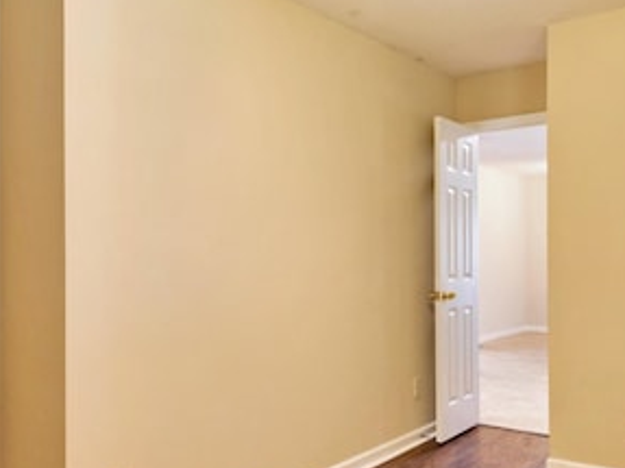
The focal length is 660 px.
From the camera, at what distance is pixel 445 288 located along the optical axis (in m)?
4.13

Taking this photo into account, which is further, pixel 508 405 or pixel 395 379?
pixel 508 405

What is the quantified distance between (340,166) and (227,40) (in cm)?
97

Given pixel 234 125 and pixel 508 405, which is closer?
pixel 234 125

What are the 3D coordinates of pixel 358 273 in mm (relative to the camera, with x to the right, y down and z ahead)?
(244, 222, 3640)

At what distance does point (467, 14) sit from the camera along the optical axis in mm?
3442

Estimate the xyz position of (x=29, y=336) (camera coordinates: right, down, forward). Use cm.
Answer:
(-104, 38, 232)

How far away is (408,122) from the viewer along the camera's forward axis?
13.5 ft

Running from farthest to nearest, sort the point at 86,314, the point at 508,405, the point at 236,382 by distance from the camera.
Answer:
the point at 508,405 → the point at 236,382 → the point at 86,314

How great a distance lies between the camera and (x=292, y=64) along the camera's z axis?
3242mm

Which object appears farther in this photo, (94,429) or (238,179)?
(238,179)

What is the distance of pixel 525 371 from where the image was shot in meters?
6.76

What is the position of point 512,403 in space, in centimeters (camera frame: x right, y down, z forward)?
(158, 136, 526)

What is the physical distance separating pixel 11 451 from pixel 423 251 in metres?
2.71

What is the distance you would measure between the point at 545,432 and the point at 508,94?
2.24 m

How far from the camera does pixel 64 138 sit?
2.21 m

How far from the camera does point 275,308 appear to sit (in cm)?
308

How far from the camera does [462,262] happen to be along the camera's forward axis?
4.39 metres

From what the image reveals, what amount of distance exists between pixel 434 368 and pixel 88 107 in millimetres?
2875

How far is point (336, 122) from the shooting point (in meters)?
3.52

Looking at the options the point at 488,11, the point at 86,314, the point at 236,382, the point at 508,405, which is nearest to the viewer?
the point at 86,314

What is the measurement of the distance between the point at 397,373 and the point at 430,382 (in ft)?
1.40

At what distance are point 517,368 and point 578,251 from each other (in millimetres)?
3670
